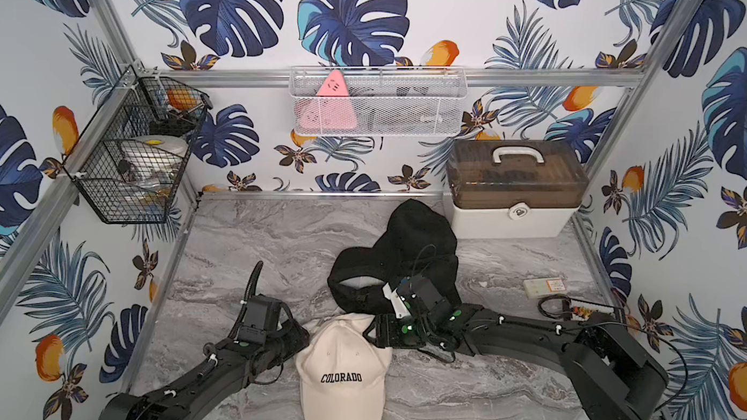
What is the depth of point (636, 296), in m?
1.00
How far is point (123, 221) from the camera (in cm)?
79.6
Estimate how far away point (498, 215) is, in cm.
102.9
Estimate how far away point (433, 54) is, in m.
0.92
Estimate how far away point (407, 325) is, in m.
0.78
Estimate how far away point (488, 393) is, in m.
0.87
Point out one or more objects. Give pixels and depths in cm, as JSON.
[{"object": "pink triangle card", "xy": [332, 107], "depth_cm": 89.1}, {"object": "brown lid storage box", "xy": [535, 188], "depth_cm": 104.5}, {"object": "black wire basket", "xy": [129, 169], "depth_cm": 85.8}]
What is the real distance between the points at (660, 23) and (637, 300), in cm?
63.2
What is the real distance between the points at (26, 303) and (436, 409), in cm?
77.1
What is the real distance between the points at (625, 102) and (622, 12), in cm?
22.5
